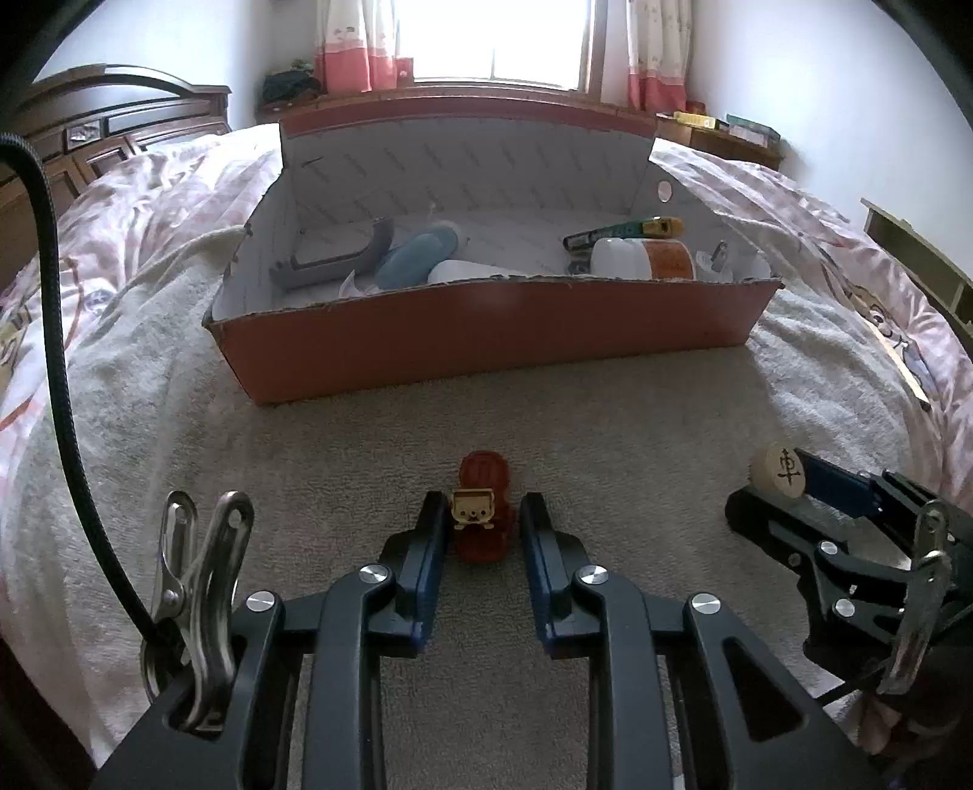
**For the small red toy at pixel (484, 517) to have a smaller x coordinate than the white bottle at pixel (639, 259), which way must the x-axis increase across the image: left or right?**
right

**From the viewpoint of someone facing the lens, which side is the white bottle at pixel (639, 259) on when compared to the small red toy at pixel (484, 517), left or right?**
left

